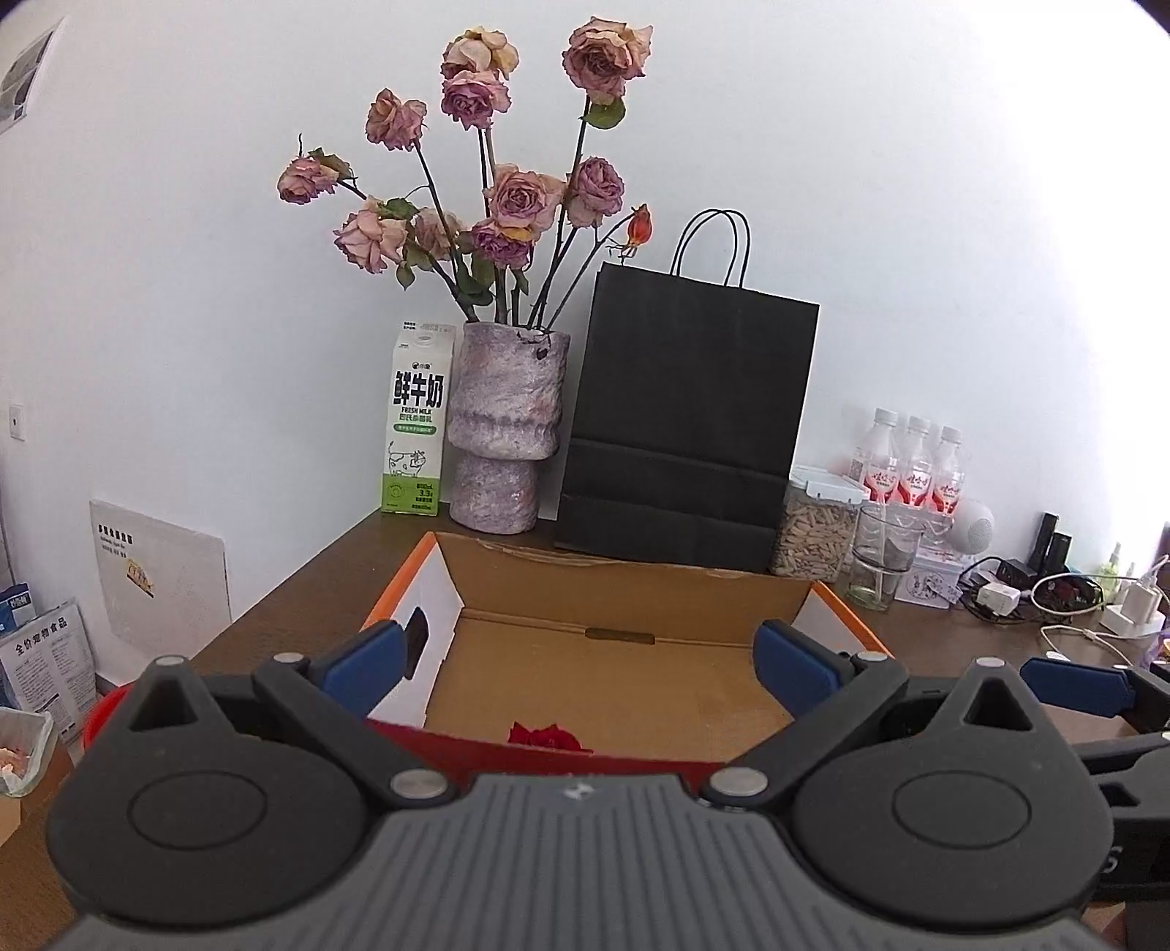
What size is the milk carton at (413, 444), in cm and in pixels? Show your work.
True span ≈ 23.2 cm
Edges: (407, 512), (426, 323)
Span in pixels = sqrt((426 - 407)^2 + (512 - 323)^2) = 190 px
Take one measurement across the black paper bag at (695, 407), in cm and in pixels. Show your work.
True span ≈ 24.8 cm
Edges: (579, 388), (798, 425)
Span in pixels = sqrt((798 - 579)^2 + (425 - 388)^2) = 222 px
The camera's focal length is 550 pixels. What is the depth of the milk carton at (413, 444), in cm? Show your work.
Distance = focal length * true span / span in pixels = 550 * 23.2 / 190 = 67.2 cm
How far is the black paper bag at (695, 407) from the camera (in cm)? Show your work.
Distance = focal length * true span / span in pixels = 550 * 24.8 / 222 = 61.4 cm
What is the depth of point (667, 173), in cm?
62.0
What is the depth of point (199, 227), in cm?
66.7
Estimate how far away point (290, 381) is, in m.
0.725
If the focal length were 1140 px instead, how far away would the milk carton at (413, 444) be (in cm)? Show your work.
Distance = focal length * true span / span in pixels = 1140 * 23.2 / 190 = 139.2 cm
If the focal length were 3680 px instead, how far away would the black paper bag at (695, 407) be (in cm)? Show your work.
Distance = focal length * true span / span in pixels = 3680 * 24.8 / 222 = 411.1 cm
